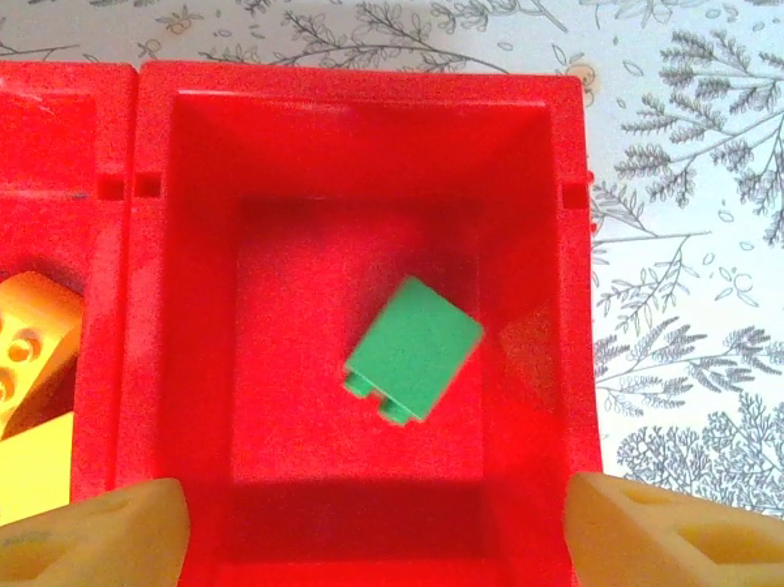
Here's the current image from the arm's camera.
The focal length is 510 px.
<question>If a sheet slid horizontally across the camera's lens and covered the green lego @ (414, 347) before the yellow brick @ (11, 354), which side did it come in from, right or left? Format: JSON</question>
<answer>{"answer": "right"}</answer>
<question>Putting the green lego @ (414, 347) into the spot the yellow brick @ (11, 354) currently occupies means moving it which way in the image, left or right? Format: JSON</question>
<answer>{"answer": "left"}</answer>
